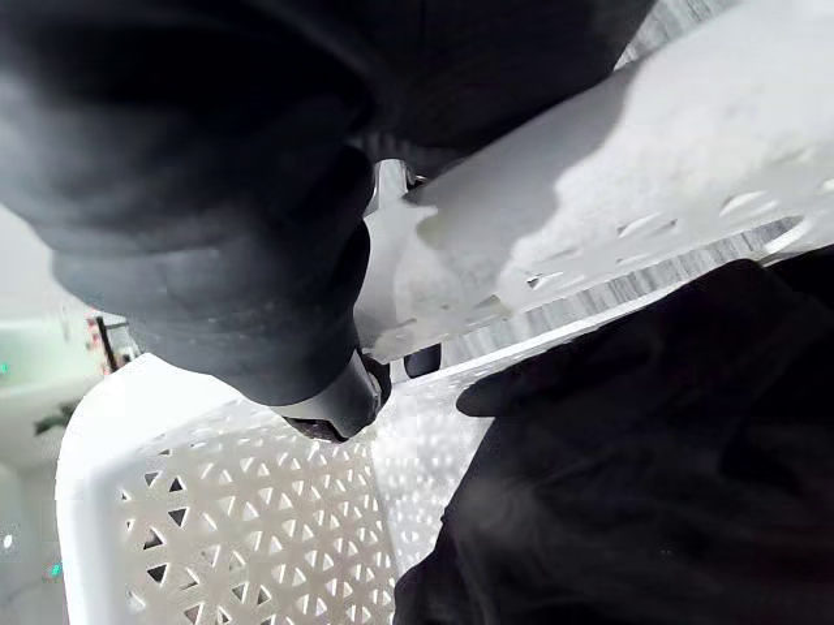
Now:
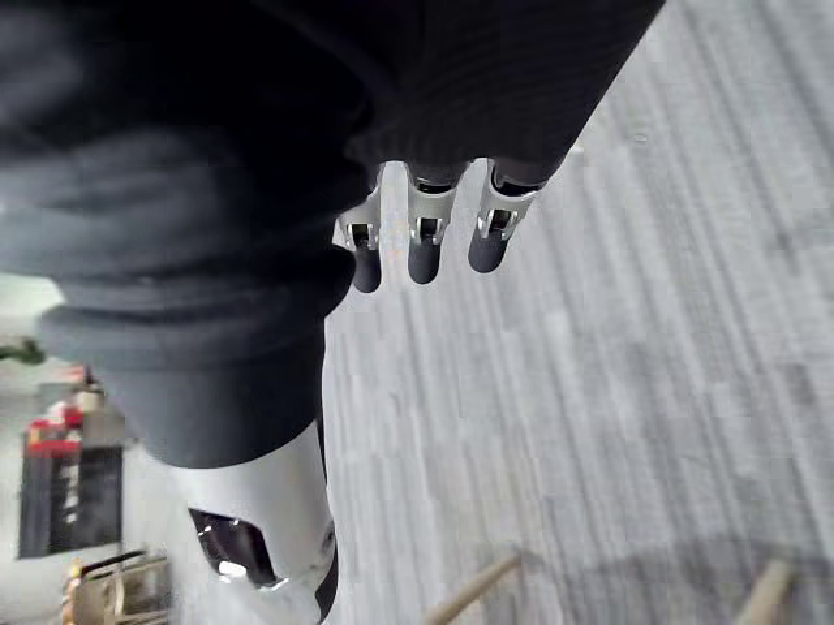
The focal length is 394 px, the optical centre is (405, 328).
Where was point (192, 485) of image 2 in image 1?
on the gripper
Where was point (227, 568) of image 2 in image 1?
on the gripper
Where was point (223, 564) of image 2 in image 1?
on the gripper
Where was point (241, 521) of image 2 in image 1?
on the gripper
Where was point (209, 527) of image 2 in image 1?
on the gripper
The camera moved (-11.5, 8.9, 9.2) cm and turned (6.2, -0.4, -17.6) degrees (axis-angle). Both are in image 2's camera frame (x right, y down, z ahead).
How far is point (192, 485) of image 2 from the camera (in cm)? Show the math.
In image 1: it moves with the camera, so can't triangulate
Depth ≈ 6.3 cm
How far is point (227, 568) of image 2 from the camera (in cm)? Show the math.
In image 1: it moves with the camera, so can't triangulate
Depth ≈ 7.1 cm
